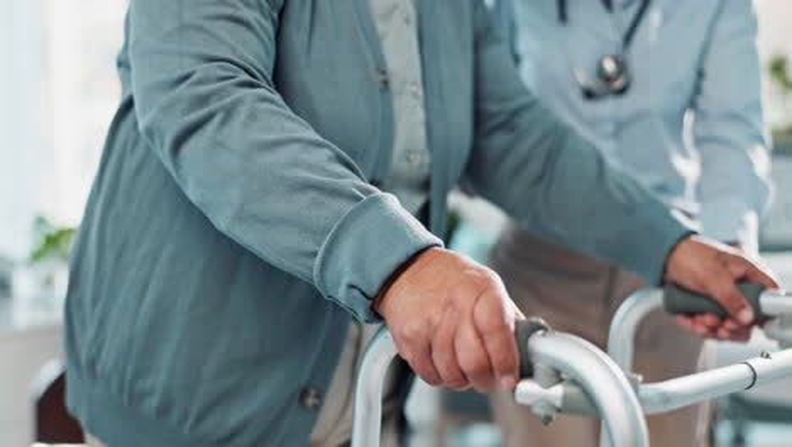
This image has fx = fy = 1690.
camera depth of the black foam grip at pixel (709, 305)	1.75 meters
